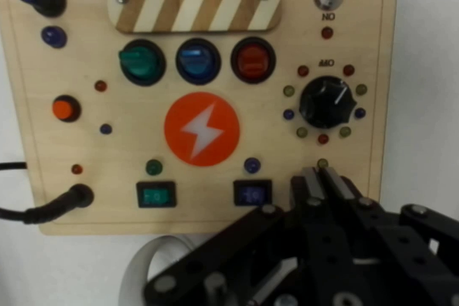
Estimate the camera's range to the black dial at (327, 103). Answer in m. 0.146m
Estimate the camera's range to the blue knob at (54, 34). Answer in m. 0.155m
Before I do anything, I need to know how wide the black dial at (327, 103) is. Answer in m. 0.026m
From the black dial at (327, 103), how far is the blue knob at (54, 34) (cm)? 13.9cm
